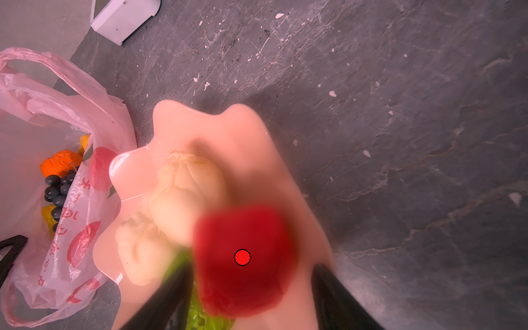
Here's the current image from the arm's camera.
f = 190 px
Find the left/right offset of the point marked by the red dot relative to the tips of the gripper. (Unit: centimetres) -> left by 0.4cm
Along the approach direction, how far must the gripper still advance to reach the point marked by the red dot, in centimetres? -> about 1.0cm
